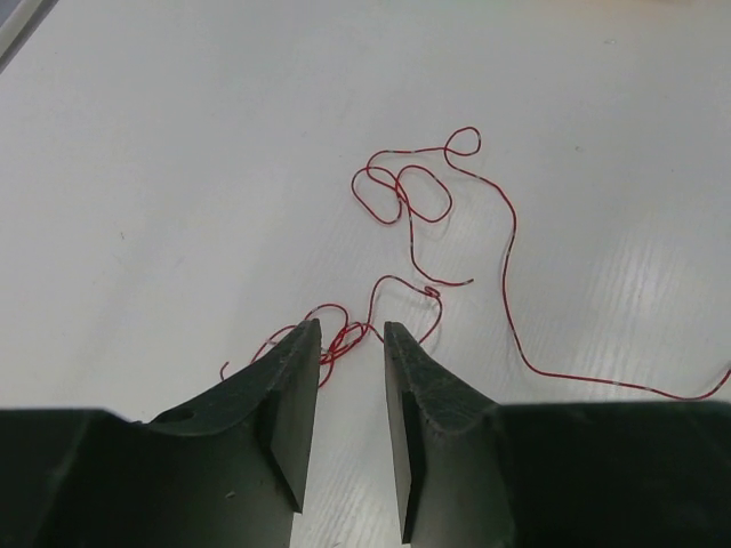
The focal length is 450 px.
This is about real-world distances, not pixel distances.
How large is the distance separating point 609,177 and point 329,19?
0.788 feet

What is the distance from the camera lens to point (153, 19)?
0.374 meters

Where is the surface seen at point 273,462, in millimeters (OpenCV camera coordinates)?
(-17, 32, 79)

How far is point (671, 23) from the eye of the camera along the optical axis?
30.9 cm

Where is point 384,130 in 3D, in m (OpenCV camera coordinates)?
(0.011, -0.104, 0.310)

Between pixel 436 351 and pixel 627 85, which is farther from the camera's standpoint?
pixel 627 85

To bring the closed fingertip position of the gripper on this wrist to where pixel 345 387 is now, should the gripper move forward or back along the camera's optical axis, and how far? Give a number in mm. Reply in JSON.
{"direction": "forward", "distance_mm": 107}

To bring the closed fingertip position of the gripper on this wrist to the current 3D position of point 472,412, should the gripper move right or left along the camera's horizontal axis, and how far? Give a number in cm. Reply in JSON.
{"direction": "right", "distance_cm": 2.3}

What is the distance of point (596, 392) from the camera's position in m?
0.240

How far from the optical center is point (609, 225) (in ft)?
0.881

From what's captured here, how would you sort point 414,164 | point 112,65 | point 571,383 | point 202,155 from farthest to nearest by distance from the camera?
point 112,65 > point 202,155 > point 414,164 > point 571,383

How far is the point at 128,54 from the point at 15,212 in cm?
15.6

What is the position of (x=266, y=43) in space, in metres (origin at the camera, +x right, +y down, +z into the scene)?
(-0.080, -0.186, 0.349)

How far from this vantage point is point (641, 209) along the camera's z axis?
26.9 cm

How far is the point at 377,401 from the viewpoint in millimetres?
252

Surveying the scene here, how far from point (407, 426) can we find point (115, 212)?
31.6 cm

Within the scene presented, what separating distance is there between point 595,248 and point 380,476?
181 mm

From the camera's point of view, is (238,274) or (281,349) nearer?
(281,349)

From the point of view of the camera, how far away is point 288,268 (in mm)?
285

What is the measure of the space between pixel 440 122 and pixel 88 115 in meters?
0.275

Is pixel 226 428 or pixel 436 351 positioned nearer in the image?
pixel 226 428

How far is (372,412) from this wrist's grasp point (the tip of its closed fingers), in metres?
0.117

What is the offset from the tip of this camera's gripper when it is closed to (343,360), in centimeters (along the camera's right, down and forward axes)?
(-0.9, 3.0, 11.3)

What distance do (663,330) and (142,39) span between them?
1.436 ft

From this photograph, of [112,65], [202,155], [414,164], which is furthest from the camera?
[112,65]

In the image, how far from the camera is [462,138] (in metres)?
0.300

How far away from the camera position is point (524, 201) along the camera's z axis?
280 millimetres
